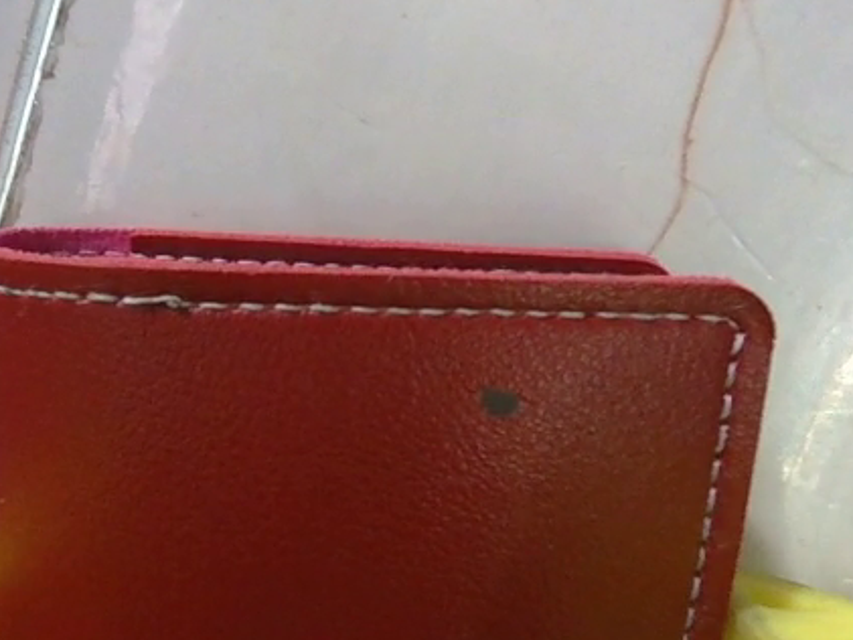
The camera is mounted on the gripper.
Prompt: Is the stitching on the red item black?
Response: No, it's whitish.

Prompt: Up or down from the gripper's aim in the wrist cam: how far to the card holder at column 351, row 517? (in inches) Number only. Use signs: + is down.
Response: -1.1

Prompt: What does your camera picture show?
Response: It shows a close-up of a stitched red leather-like item, resembling a wallet or card holder, against a pale grey surface.

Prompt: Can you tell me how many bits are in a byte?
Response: Eight bits.

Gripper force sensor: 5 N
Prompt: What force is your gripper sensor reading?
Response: My gripper force sensor reads 5 N.

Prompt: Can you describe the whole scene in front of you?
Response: A red leather-like item with a rounded corner and pale stitching along its edges fills the lower part of the view, with a small dark spot on its face. Behind it is a pale grey surface with a thin brownish crack-like line and a metallic strip at the upper left. Something bright yellow shows at the lower right corner.

